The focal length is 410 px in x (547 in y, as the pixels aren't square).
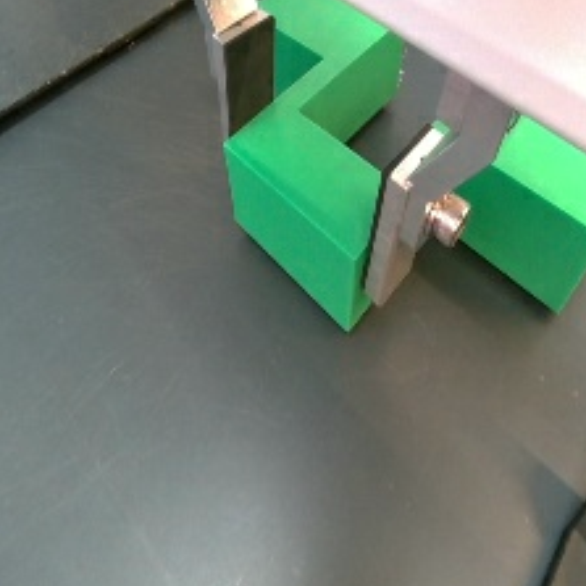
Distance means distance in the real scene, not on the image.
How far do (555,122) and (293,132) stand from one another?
106 mm

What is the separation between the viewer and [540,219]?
5.62 inches

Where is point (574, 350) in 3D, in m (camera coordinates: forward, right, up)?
(0.143, 0.097, -0.015)

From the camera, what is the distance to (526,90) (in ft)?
0.21

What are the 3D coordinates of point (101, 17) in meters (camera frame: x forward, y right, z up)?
(0.234, -0.112, 0.121)

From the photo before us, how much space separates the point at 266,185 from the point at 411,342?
0.07 meters

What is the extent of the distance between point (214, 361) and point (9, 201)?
0.13m

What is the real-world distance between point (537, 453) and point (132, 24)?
0.857ft

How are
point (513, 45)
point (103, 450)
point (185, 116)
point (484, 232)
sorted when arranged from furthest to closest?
point (185, 116) > point (484, 232) > point (103, 450) > point (513, 45)

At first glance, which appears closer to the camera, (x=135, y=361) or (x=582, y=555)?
(x=582, y=555)

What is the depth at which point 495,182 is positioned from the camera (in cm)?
14.9

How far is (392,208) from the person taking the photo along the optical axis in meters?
0.12

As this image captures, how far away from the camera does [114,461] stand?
0.13 metres

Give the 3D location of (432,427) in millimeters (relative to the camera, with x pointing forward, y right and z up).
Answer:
(133, 45, -32)

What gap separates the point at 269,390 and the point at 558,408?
0.09m

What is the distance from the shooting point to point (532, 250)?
150mm

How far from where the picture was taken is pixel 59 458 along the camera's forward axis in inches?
5.21

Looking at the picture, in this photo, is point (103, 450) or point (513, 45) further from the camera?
point (103, 450)

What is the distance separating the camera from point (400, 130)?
0.20m

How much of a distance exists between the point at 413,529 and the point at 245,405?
0.06 metres

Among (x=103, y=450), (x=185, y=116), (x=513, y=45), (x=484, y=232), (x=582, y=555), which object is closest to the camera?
(x=513, y=45)

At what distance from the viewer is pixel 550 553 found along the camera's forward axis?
11.5 centimetres

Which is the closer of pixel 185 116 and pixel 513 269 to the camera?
pixel 513 269
